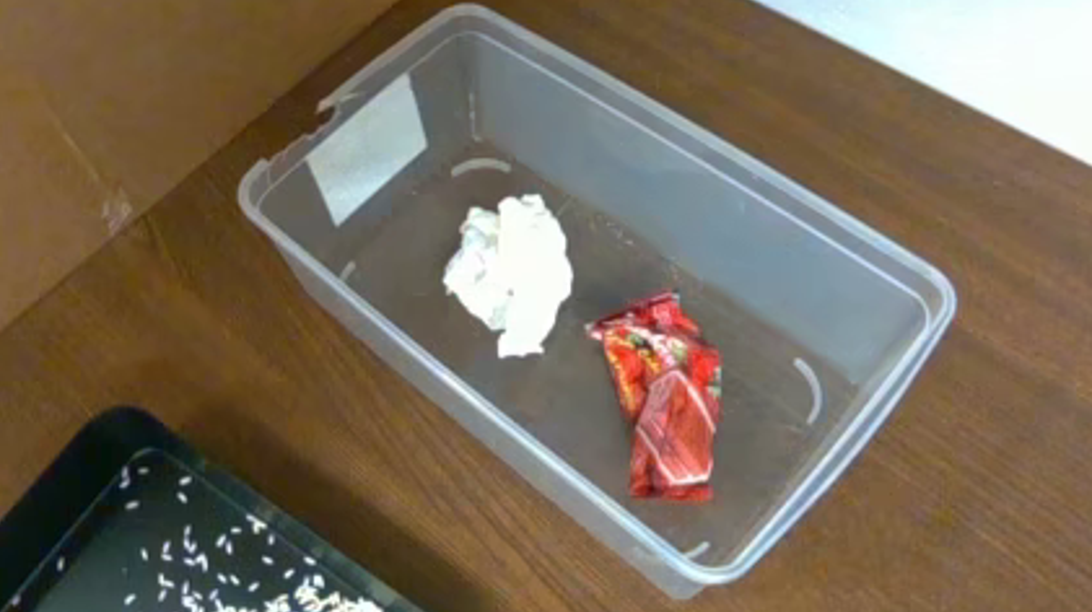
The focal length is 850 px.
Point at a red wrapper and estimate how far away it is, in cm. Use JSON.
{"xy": [665, 392], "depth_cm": 43.4}
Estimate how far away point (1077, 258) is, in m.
0.479
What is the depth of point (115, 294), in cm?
54.3
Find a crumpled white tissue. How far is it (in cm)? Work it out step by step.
Pixel: (509, 268)
Opposite edges: (484, 322), (544, 202)
Span in pixels = √((544 - 484)² + (322 - 202)²) = 134 px
Physical span ≈ 7.8 cm
Depth = focal length · physical span / span in pixels = 850 · 7.8 / 134 = 49.5 cm
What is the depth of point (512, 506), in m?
0.452
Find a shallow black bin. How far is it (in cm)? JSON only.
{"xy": [50, 561], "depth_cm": 45.9}
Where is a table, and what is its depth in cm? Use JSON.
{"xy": [1077, 496], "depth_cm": 42.1}
